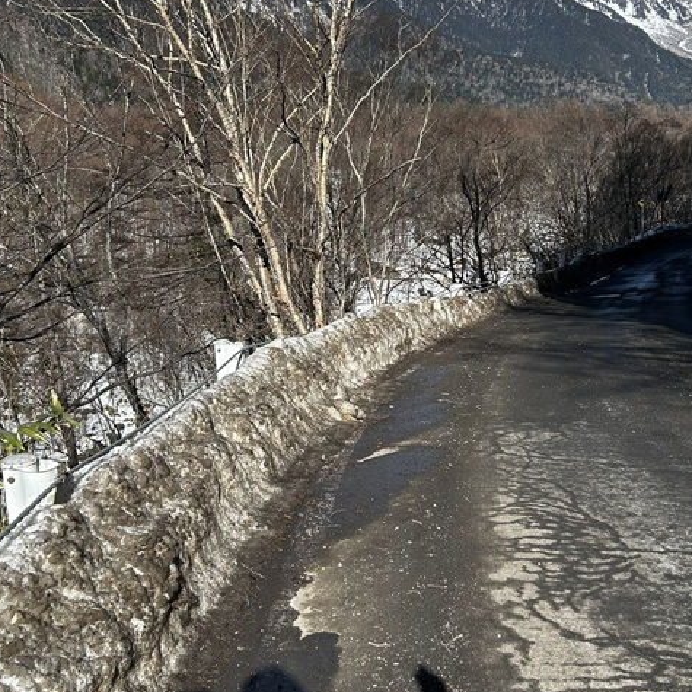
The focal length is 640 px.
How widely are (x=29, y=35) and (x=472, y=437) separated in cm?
1213

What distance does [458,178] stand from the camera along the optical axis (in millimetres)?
28255

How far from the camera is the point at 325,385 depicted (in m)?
7.61

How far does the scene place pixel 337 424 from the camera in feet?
23.4

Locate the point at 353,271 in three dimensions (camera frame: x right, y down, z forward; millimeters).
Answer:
(237, -2209, 19083)

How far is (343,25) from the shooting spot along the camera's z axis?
999 cm

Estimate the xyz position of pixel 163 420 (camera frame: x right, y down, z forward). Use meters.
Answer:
(-1.33, 0.55, 4.75)

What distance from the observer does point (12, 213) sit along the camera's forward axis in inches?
376

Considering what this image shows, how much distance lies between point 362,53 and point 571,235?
25.8m

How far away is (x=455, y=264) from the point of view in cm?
3588

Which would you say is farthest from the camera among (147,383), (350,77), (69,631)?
(147,383)

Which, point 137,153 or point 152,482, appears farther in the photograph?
point 137,153

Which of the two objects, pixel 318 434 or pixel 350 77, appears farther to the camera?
pixel 350 77

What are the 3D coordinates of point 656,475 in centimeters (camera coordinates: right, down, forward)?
(262, 109, 526)

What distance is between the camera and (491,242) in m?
30.2

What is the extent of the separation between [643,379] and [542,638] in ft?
20.2

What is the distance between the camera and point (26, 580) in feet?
9.26

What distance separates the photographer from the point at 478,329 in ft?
44.0

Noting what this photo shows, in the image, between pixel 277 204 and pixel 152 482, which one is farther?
pixel 277 204

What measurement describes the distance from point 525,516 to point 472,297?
10737 millimetres

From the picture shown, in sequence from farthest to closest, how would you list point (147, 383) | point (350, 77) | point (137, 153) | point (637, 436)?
point (147, 383)
point (350, 77)
point (137, 153)
point (637, 436)

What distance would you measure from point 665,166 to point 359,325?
2171 inches

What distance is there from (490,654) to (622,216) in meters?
51.1
